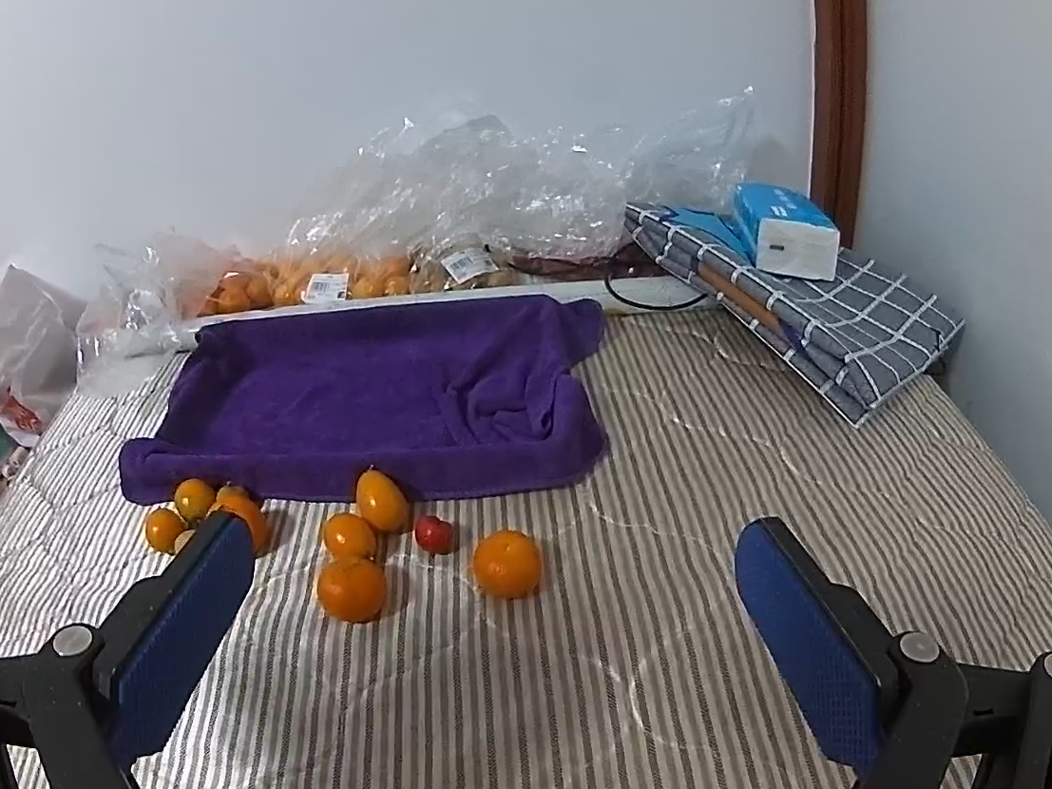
Q: To lose sight of the blue-white box @ 785,236 as quickly as possible by panning, which way should the camera go, left or right?
A: left
Q: Where should a robot be, right or left of the blue-white box @ 785,236, to push it away from the side edge of the picture it's nearest?
A: right
